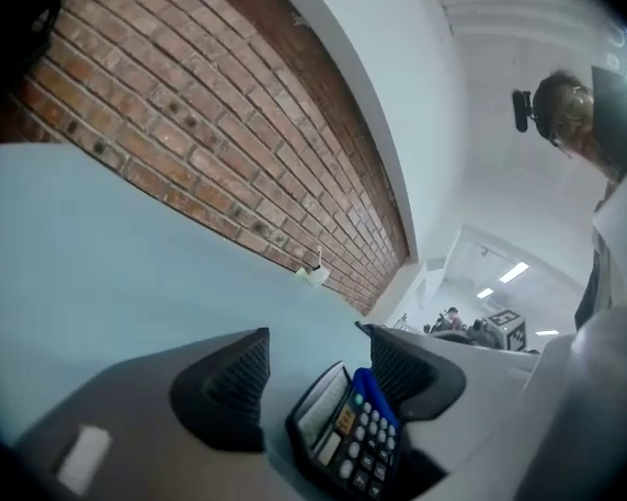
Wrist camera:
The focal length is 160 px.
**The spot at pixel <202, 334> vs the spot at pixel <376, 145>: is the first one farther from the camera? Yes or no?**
no

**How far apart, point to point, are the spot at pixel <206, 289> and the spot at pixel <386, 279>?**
~158.8 centimetres

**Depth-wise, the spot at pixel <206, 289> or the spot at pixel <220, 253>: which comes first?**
the spot at pixel <206, 289>

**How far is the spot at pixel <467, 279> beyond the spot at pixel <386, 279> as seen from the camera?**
~67.0 centimetres

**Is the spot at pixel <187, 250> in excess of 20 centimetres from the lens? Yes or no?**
yes

